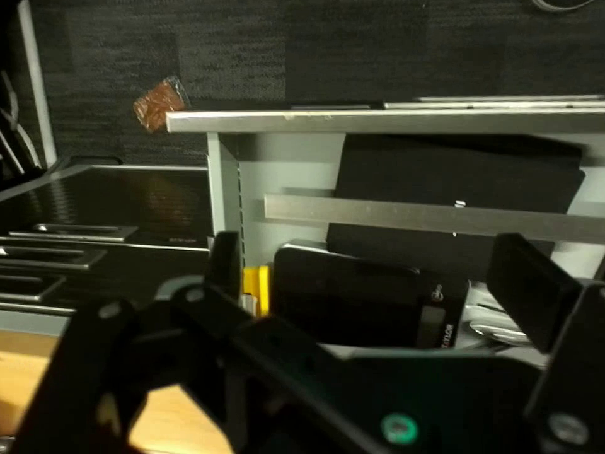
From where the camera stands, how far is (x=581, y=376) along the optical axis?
81mm

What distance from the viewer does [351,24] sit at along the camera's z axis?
48.33 inches

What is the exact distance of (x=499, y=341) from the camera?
508 millimetres

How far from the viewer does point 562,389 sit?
7.6cm

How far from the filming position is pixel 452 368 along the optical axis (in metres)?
0.09

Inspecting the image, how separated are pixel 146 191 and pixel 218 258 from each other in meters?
1.00

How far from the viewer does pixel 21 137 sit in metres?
1.51

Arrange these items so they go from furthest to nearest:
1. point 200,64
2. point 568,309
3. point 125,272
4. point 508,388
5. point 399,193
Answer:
point 200,64, point 125,272, point 399,193, point 568,309, point 508,388

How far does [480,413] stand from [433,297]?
0.42 meters

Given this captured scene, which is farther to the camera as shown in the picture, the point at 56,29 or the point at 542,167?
the point at 56,29

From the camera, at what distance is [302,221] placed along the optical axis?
0.49 m

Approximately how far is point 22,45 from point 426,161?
4.879 ft

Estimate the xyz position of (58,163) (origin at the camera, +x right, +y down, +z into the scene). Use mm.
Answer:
(-814, -211, 1509)

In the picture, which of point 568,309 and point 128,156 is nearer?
point 568,309

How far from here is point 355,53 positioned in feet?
4.11

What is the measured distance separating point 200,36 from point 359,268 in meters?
1.08

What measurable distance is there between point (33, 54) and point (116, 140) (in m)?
0.36

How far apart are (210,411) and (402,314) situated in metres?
0.41

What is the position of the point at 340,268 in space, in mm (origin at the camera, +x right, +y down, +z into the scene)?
(40, 44, 491)

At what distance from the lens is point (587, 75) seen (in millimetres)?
1162

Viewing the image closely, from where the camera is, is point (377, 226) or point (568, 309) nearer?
point (568, 309)

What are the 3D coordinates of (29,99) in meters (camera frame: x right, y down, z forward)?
(-0.892, -0.415, 1.476)

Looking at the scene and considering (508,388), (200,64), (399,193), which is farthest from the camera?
(200,64)
